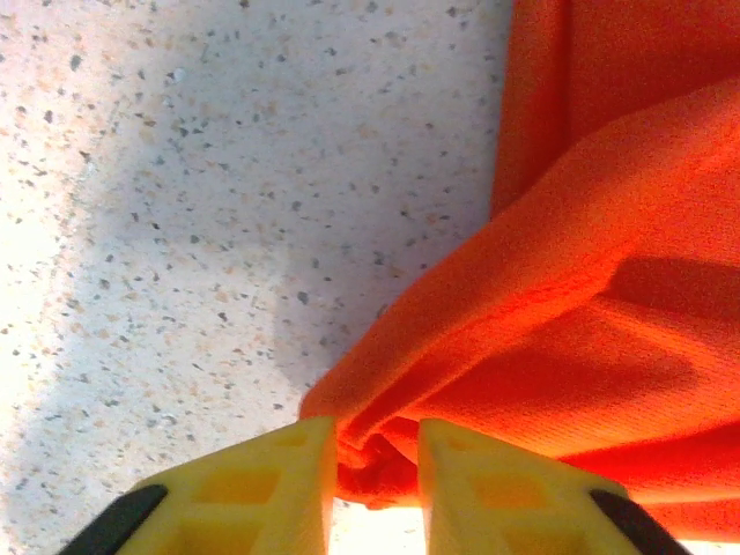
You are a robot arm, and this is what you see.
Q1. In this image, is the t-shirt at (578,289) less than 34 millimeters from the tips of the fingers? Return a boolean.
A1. False

